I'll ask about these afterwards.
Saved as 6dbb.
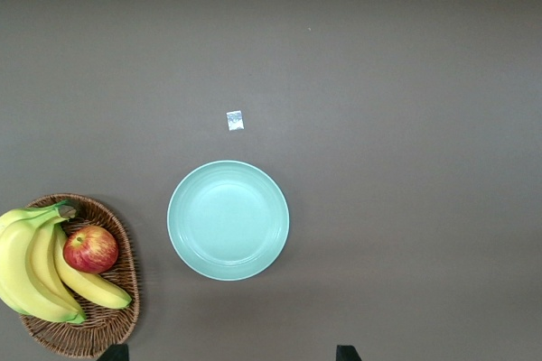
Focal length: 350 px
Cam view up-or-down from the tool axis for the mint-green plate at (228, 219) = Up.
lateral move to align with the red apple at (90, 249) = Left by 0.24 metres.
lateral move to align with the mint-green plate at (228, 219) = Left by 0.04 metres.
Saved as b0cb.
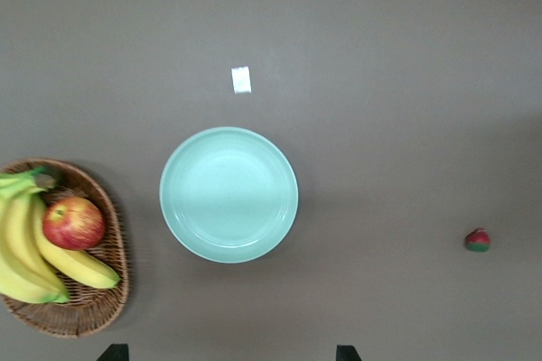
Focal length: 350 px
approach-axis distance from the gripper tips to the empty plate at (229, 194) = 0.37 metres.
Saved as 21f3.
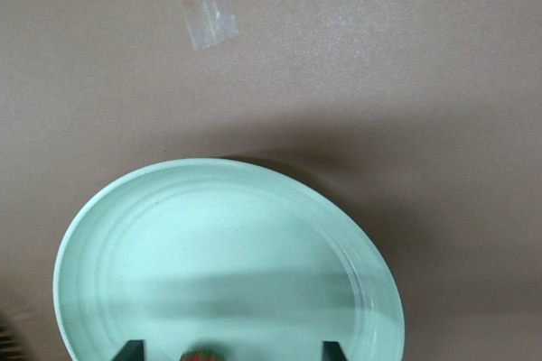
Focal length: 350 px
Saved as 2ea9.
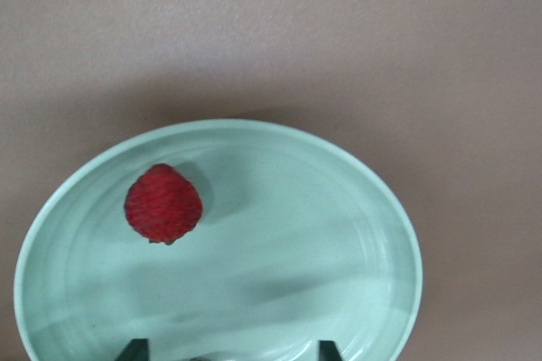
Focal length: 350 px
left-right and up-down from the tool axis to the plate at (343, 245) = Right by 0.06 metres; up by 0.05 metres.
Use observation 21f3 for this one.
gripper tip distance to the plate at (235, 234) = 0.06 metres.
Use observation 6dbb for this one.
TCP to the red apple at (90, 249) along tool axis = 0.36 metres.
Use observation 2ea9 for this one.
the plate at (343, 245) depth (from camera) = 0.19 metres.
